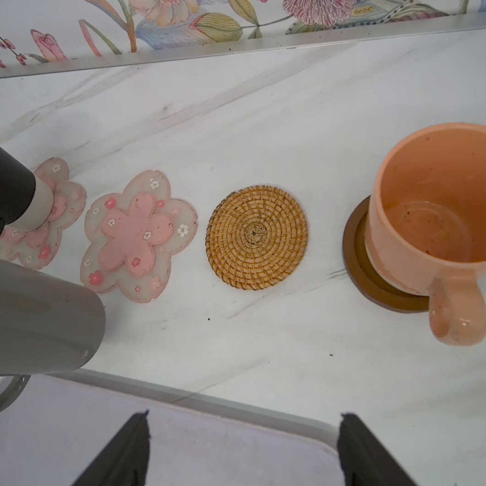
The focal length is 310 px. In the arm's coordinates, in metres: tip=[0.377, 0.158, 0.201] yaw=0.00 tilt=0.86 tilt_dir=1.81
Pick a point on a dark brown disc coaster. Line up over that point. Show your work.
Dark brown disc coaster: at (373, 286)
Spot straight below the gripper: (301, 406)
Error right in the picture ≈ 0.069 m
Error up in the picture ≈ 0.091 m
Picture right, in the arm's axes = (cos(yaw), sin(yaw)) = (cos(0.00), sin(0.00)) = (1.000, 0.000)
Picture up, in the arm's axes = (-sin(yaw), cos(yaw)) = (0.000, 1.000)
Move = error right × picture right + error up × picture up = 0.069 × (1.000, 0.000) + 0.091 × (0.000, 1.000) = (0.069, 0.091) m
Goal = tip + move = (0.377, 0.158) + (0.069, 0.091) = (0.446, 0.249) m
Length of the move = √(0.069² + 0.091²) = 0.114 m
Lined up before moving (within 0.02 m)? 0.114 ≥ 0.02, so no
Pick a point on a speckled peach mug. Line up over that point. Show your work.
Speckled peach mug: at (461, 197)
Spot straight below the gripper: (301, 406)
Error right in the picture ≈ 0.136 m
Error up in the picture ≈ 0.143 m
Picture right, in the arm's axes = (cos(yaw), sin(yaw)) = (cos(0.00), sin(0.00)) = (1.000, 0.000)
Picture up, in the arm's axes = (-sin(yaw), cos(yaw)) = (0.000, 1.000)
Move = error right × picture right + error up × picture up = 0.136 × (1.000, 0.000) + 0.143 × (0.000, 1.000) = (0.136, 0.143) m
Goal = tip + move = (0.377, 0.158) + (0.136, 0.143) = (0.513, 0.301) m
Length of the move = √(0.136² + 0.143²) = 0.197 m
Lined up before moving (within 0.02 m)? 0.197 ≥ 0.02, so no
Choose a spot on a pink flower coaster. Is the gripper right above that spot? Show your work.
Pink flower coaster: at (141, 225)
Spot straight below the gripper: (301, 406)
Error right in the picture ≈ -0.174 m
Error up in the picture ≈ 0.180 m
Picture right, in the arm's axes = (cos(yaw), sin(yaw)) = (cos(0.00), sin(0.00)) = (1.000, 0.000)
Picture up, in the arm's axes = (-sin(yaw), cos(yaw)) = (0.000, 1.000)
Move = error right × picture right + error up × picture up = -0.174 × (1.000, 0.000) + 0.180 × (0.000, 1.000) = (-0.174, 0.180) m
Goal = tip + move = (0.377, 0.158) + (-0.174, 0.180) = (0.203, 0.338) m
Length of the move = √((-0.174)² + 0.180²) = 0.250 m
Lined up (within 0.02 m)? 0.250 ≥ 0.02, so no
